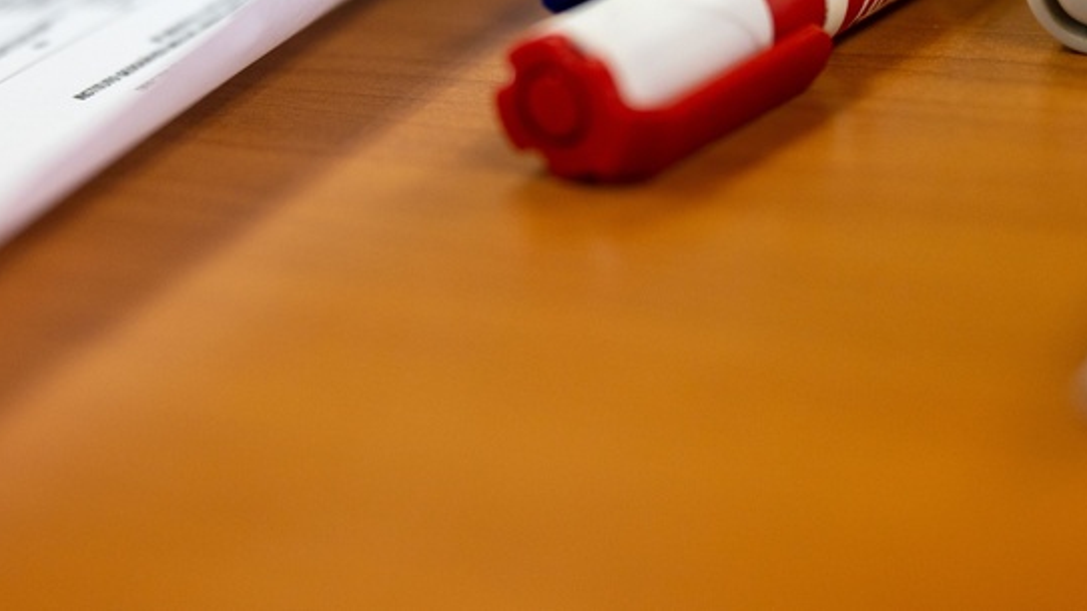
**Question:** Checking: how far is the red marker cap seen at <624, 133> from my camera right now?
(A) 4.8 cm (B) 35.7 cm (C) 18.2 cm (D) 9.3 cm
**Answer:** B

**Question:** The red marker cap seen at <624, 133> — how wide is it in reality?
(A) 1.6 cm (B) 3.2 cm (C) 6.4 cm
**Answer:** A

